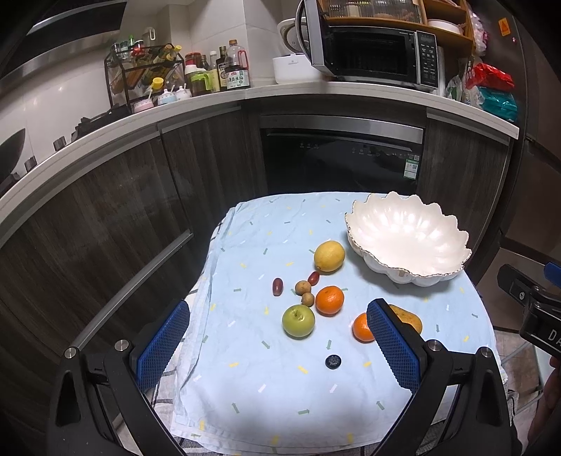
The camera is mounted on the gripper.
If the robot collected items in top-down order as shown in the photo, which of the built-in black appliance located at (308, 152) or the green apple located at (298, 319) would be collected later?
The green apple.
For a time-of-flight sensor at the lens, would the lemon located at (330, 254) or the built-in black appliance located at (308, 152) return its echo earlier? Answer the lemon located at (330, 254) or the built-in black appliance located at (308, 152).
The lemon.
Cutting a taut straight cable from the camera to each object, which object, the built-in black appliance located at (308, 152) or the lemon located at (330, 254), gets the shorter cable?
The lemon.
